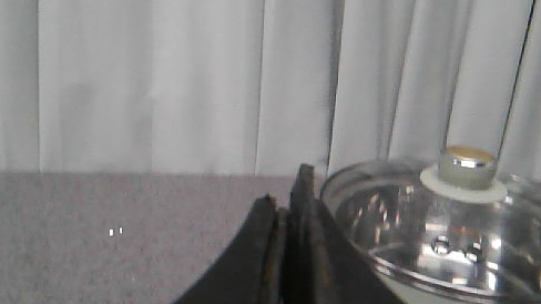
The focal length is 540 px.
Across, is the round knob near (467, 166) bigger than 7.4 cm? no
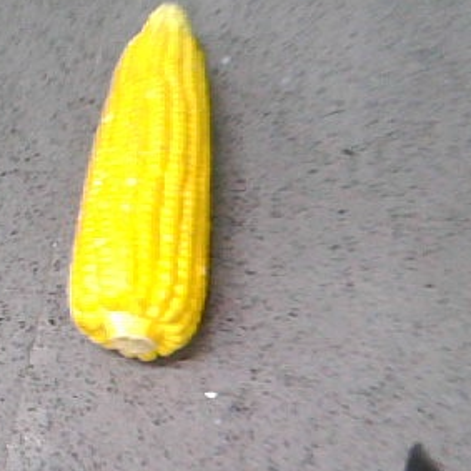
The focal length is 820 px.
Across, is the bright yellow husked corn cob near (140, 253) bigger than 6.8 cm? no
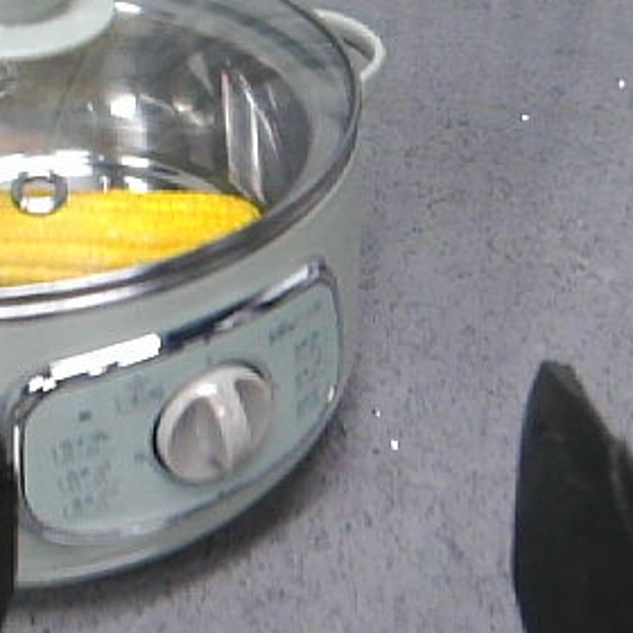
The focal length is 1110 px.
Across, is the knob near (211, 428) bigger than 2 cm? yes
